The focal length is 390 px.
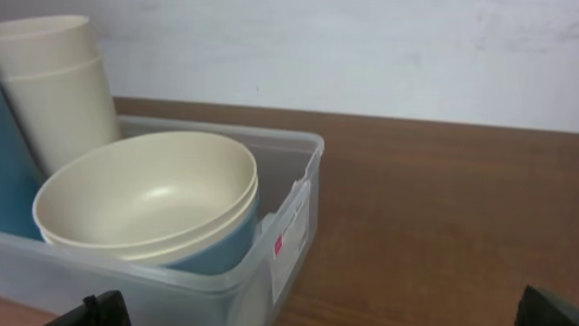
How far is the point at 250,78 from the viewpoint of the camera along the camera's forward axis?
683 millimetres

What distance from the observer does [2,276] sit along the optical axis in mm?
308

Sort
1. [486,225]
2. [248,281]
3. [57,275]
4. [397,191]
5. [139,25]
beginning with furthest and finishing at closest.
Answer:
[139,25]
[397,191]
[486,225]
[57,275]
[248,281]

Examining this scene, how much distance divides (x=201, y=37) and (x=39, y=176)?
403mm

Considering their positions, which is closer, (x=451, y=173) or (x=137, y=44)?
(x=451, y=173)

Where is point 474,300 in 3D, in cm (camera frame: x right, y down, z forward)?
(14.8, 11.0, 29.5)

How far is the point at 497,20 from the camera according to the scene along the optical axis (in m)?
0.499

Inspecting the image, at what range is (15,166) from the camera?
1.052 ft

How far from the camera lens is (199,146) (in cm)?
38.6

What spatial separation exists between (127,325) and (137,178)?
30.6cm

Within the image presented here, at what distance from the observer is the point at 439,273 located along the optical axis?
323 mm

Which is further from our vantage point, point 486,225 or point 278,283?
point 486,225

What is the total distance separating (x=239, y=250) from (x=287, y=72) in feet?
1.348

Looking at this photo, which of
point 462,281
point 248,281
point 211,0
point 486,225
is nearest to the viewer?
point 248,281

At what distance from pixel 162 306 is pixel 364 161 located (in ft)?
1.076

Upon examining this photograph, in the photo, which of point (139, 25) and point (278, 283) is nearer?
point (278, 283)

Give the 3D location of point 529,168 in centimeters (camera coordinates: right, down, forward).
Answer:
(29.7, 0.7, 45.4)

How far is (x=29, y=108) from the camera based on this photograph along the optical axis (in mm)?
328

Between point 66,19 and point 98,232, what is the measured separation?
7.63 inches

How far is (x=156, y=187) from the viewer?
39.2cm

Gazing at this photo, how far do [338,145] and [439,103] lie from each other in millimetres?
178

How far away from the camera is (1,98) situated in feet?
1.003

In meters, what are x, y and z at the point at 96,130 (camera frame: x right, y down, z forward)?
(-0.176, -0.029, 0.363)
